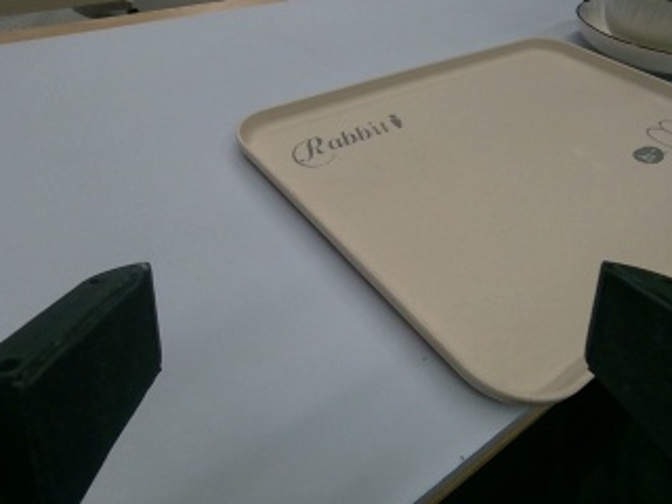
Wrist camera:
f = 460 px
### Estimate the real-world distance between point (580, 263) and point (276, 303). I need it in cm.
Approximately 16.8 cm.

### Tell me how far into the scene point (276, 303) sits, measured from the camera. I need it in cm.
Approximately 21.8 cm.

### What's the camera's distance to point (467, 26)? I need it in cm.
Approximately 52.6 cm.

